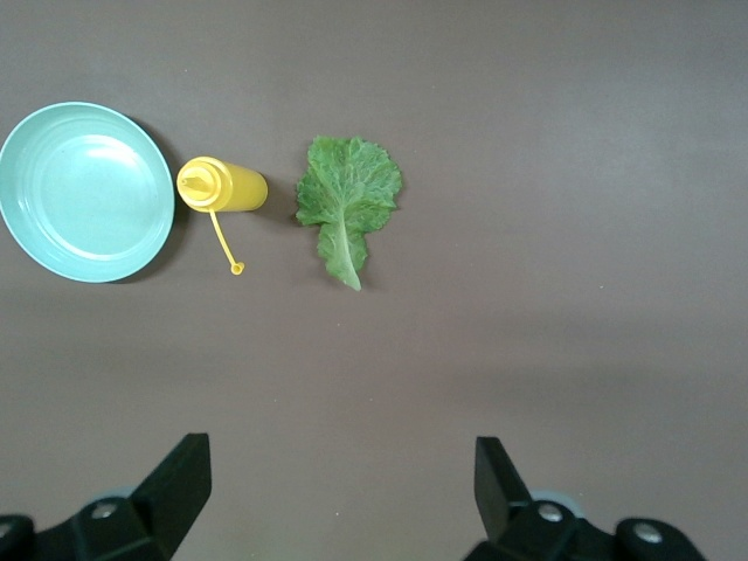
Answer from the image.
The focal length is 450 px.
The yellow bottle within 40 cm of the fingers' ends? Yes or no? yes
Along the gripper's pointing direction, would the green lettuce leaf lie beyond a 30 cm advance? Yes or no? yes
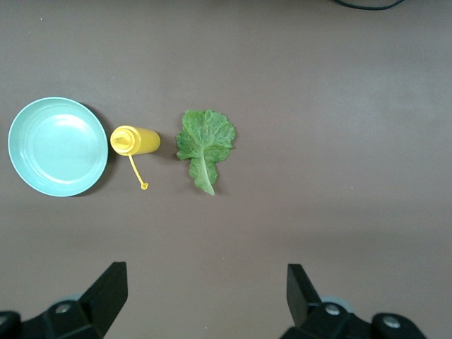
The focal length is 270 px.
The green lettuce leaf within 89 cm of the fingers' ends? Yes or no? yes
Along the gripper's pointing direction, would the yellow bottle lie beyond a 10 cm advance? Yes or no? yes
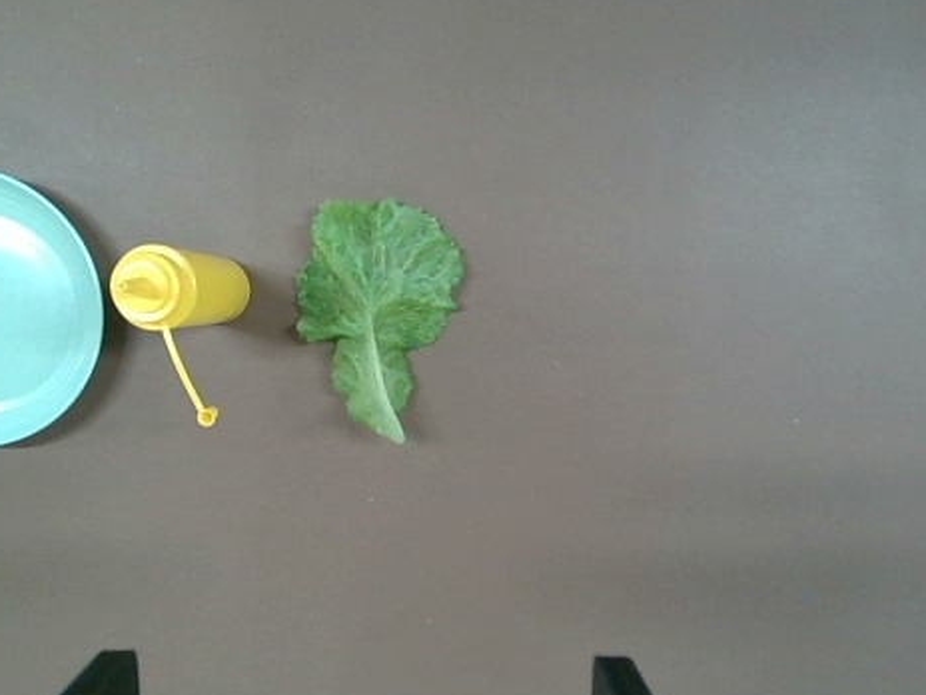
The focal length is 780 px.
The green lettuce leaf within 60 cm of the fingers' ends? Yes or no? yes
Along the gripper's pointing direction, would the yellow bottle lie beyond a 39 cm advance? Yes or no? no
